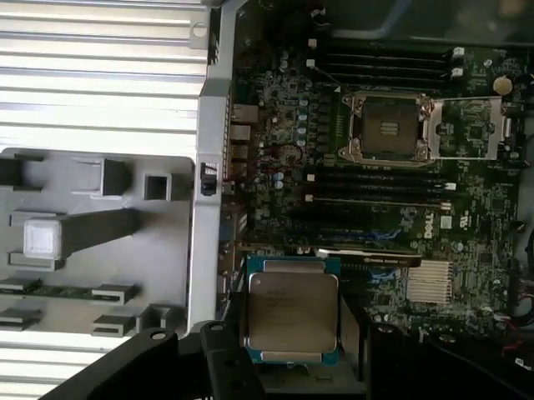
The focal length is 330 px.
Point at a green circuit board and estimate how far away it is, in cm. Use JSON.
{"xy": [312, 199], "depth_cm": 33.3}
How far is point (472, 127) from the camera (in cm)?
34.7
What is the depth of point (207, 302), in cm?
20.4
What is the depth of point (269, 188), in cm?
35.1
